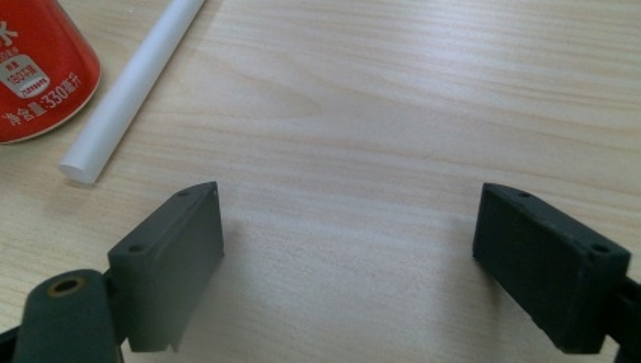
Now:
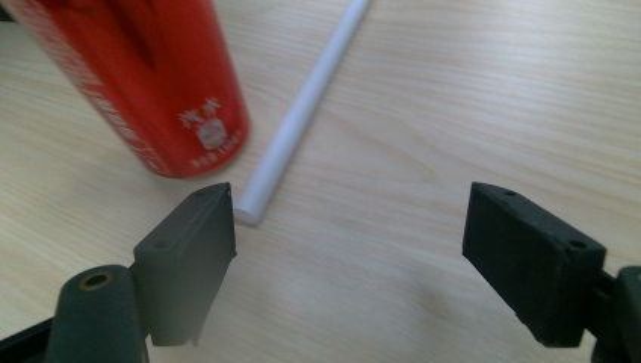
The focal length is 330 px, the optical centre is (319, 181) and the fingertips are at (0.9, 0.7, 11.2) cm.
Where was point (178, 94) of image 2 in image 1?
out of view
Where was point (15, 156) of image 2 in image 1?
out of view
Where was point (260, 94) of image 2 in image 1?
[118, 39]
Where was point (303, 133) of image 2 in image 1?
[159, 76]
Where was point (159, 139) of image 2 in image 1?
out of view
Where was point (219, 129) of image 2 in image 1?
[33, 69]
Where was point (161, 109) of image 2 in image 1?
out of view
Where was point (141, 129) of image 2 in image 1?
out of view
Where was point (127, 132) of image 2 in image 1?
out of view
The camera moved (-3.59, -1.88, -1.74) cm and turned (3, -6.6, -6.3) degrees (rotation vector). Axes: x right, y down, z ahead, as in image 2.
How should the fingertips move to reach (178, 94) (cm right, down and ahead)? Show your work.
Match in image 1: out of view, so can't triangulate
Estimated depth: about 11.7 cm
Right of the camera = (x - centre x) * depth / focal length = (178 - 319) * 11.7 / 330 = -5.0 cm
Down from the camera = (y - centre y) * depth / focal length = (94 - 181) * 11.7 / 330 = -3.1 cm
From the fingertips = (right, down, depth) - fingertips = (-5.0, -3.1, 11.7) - (0.9, 0.7, 11.2) = (-5.9, -3.8, 0.5) cm
Is that point where the fingertips would close? no
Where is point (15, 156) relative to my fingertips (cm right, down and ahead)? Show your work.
Match in image 1: out of view, so can't triangulate
Estimated depth: about 16.8 cm
Right of the camera = (x - centre x) * depth / focal length = (15 - 319) * 16.8 / 330 = -15.5 cm
Down from the camera = (y - centre y) * depth / focal length = (156 - 181) * 16.8 / 330 = -1.3 cm
From the fingertips = (right, down, depth) - fingertips = (-15.5, -1.3, 16.8) - (0.9, 0.7, 11.2) = (-16.4, -2.0, 5.6) cm
Is that point where the fingertips would close? no
